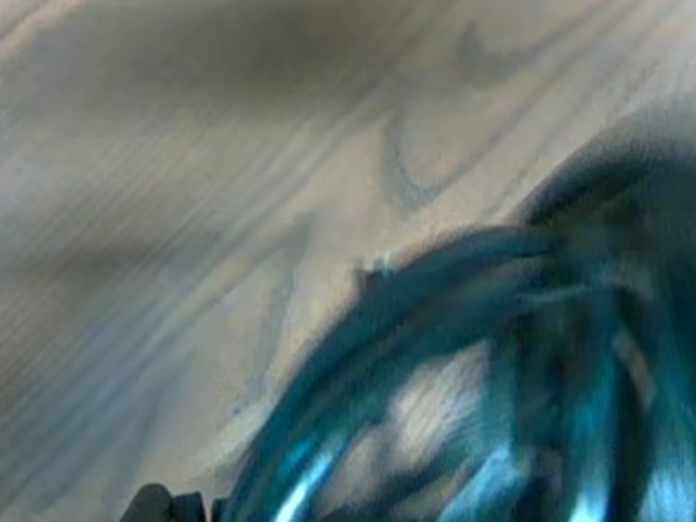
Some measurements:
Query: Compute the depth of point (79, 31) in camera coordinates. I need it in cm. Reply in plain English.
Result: The depth is 41.4 centimeters.
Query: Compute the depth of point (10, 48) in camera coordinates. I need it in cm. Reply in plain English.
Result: The depth is 40.3 centimeters.
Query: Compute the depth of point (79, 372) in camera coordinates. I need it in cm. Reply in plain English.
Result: The depth is 33.0 centimeters.
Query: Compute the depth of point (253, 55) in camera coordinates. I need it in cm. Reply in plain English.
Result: The depth is 42.2 centimeters.
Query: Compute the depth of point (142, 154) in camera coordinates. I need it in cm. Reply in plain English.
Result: The depth is 38.4 centimeters.
